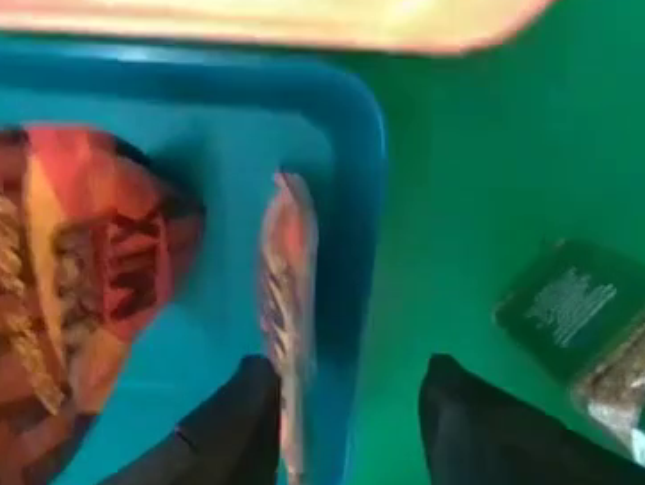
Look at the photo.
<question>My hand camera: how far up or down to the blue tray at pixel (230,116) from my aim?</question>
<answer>Up 42 mm.</answer>
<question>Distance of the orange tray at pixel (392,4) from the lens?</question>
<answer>189 mm.</answer>
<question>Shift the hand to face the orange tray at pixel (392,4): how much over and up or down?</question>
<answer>Right 22 mm, up 78 mm.</answer>
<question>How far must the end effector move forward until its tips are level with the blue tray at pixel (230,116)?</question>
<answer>116 mm.</answer>
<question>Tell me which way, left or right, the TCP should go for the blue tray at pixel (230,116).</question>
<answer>Left.</answer>
